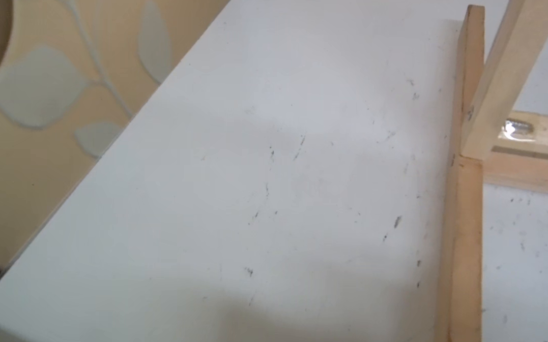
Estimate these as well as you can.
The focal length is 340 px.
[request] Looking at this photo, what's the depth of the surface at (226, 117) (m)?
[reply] Roughly 0.256 meters
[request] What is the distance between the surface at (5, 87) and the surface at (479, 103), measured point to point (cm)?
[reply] Roughly 27.3 centimeters
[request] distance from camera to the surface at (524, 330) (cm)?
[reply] Roughly 13.8 centimeters
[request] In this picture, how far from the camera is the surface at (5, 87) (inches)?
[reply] Roughly 8.9 inches
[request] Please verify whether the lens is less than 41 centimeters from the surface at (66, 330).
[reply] Yes
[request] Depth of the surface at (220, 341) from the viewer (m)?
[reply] Roughly 0.157 meters
